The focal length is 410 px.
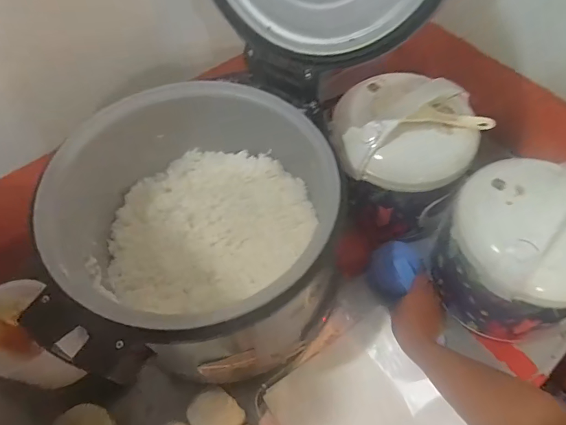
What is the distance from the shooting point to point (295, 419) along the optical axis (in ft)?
2.083

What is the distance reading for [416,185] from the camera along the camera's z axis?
0.663 metres

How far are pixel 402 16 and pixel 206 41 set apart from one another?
1.344ft

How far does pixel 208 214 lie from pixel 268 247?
0.120 meters

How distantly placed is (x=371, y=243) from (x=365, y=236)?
0.055 ft

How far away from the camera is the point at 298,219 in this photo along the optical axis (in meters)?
0.635

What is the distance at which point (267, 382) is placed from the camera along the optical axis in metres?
0.659

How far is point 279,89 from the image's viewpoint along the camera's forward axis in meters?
0.609

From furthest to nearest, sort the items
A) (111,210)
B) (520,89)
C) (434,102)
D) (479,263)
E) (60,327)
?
(520,89) → (434,102) → (111,210) → (479,263) → (60,327)

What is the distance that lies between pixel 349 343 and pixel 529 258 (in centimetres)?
32.5

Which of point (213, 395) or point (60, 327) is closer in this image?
point (60, 327)

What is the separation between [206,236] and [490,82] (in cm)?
64.7

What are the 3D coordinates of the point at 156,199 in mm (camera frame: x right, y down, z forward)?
(-200, -19, 684)

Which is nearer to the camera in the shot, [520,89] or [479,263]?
[479,263]

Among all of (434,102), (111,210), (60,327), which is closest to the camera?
(60,327)

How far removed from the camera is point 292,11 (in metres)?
0.556

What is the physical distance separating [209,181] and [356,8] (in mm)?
343

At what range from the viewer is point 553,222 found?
53.3 cm

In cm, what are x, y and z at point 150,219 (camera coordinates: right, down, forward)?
(-20.7, 1.3, 67.2)

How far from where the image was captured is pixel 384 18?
0.507 meters

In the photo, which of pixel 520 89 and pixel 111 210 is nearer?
pixel 111 210

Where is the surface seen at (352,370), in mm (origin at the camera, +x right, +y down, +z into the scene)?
(118, 269, 672)

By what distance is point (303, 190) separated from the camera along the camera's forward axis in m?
0.645
